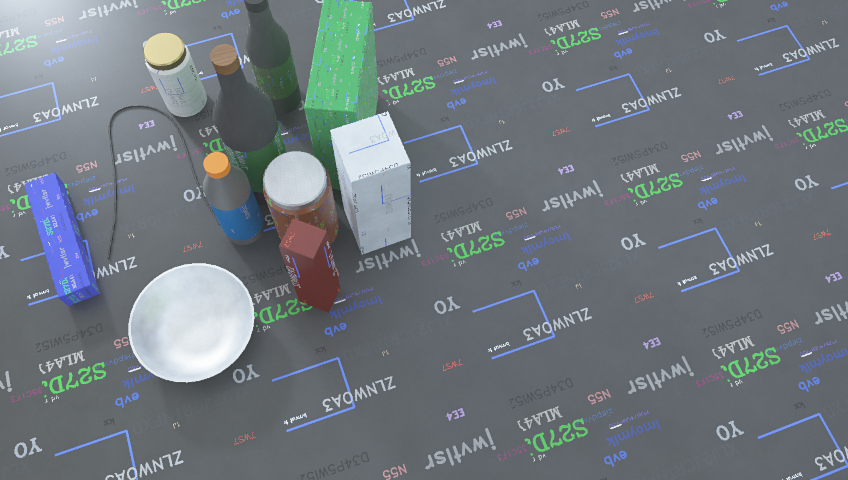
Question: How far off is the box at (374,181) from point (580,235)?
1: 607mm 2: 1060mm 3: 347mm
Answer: 3

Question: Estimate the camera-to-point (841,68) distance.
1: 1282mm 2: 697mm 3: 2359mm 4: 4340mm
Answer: 1

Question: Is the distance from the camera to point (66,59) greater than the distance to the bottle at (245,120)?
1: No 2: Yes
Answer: 2

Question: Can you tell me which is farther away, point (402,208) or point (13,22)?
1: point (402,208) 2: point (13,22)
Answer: 2

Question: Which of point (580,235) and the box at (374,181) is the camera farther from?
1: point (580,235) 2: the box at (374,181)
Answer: 1

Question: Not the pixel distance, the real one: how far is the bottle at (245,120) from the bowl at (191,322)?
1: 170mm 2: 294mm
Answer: 2

